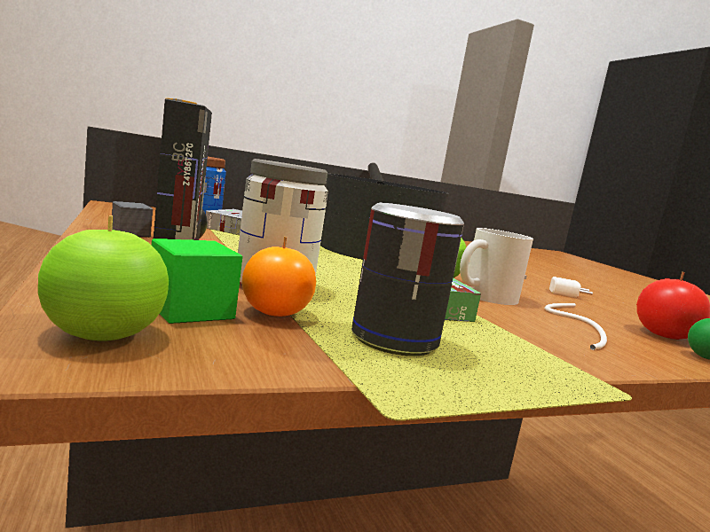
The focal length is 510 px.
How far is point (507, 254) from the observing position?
2.017 ft

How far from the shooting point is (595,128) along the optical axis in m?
2.406

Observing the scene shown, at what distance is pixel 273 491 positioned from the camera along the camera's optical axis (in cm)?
120.6

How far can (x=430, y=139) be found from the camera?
275.0 cm

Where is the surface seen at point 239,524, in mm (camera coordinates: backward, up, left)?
(-1135, -572, 256)

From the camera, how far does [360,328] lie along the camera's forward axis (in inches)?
15.92

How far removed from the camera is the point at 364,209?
753 mm

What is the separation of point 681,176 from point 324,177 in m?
2.058

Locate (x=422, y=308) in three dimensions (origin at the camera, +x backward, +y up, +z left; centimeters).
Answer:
(-38.6, -3.2, -5.0)

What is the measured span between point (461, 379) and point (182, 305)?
21.4 centimetres

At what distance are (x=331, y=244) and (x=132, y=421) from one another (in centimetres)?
53.4

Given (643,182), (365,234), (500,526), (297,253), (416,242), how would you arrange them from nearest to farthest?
(416,242)
(297,253)
(365,234)
(500,526)
(643,182)

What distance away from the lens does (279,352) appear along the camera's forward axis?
0.365m

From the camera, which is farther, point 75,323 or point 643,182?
point 643,182

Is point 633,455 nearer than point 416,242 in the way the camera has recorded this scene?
No

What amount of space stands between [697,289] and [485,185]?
1.241 metres

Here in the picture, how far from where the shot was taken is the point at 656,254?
2106 millimetres
